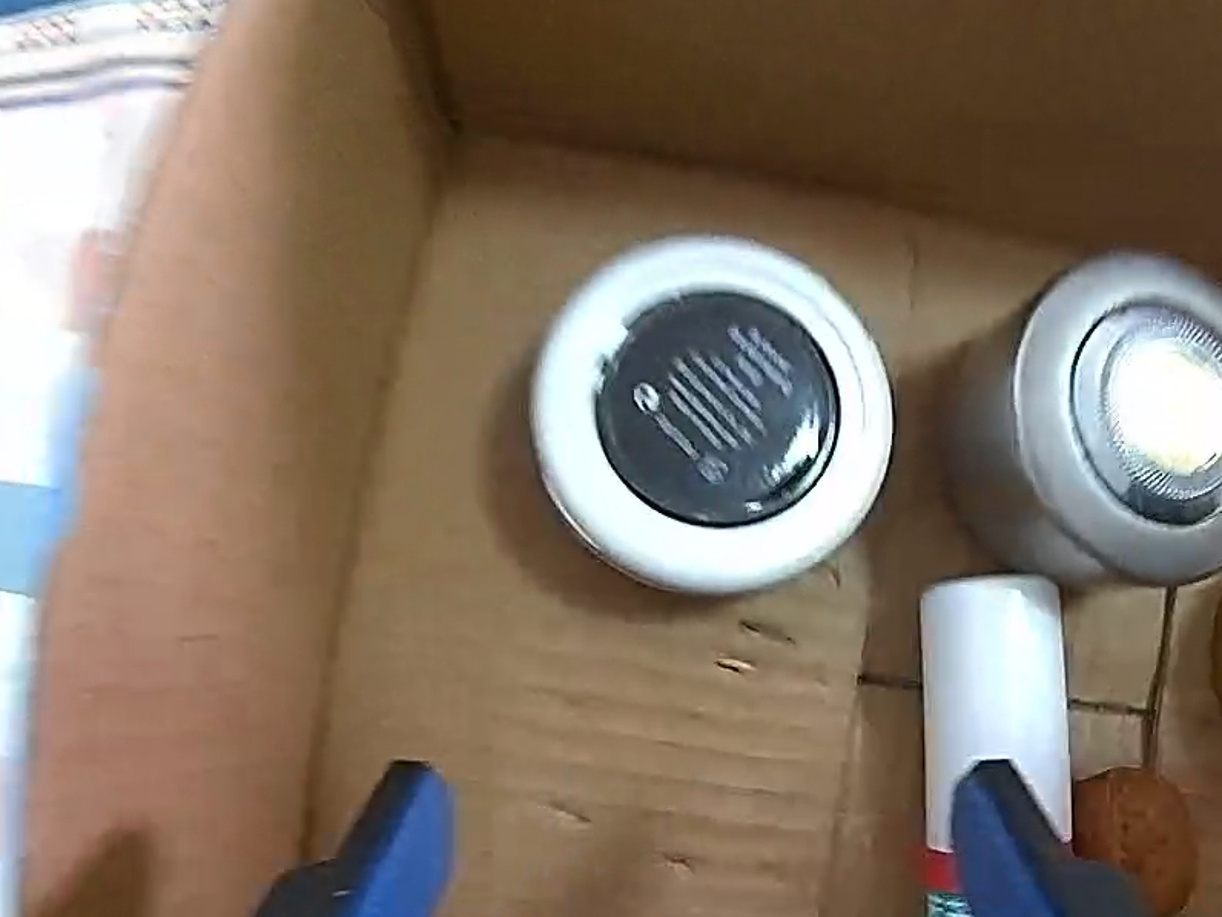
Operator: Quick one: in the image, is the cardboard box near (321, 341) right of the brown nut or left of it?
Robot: Left
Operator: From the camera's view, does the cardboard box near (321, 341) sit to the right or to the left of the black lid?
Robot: Left
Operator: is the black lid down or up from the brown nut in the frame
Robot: Up
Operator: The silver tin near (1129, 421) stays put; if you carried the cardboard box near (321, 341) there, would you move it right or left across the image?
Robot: Right
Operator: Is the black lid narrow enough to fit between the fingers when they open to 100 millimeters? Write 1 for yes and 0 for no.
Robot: 1
